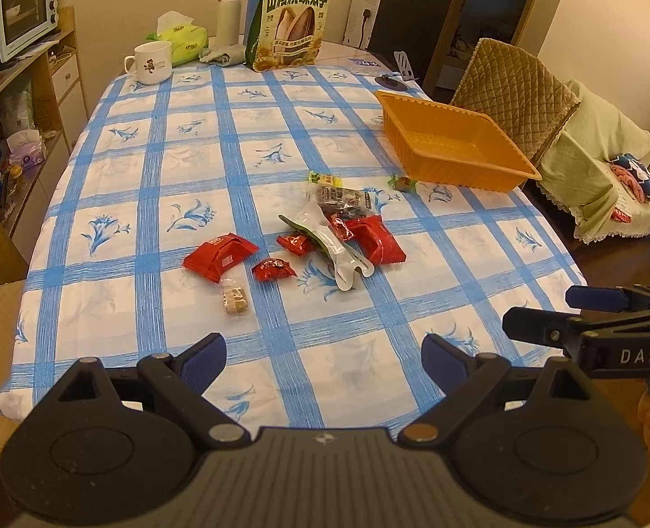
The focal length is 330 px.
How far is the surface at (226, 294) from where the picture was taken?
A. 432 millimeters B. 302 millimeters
B.
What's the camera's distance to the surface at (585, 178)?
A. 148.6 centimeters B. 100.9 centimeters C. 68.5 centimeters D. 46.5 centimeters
A.
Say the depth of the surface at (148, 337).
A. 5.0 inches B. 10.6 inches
B.
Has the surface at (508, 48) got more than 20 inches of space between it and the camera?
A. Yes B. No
A.
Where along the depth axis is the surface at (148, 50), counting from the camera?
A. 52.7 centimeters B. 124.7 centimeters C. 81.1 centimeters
A.
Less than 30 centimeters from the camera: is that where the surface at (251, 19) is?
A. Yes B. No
B.
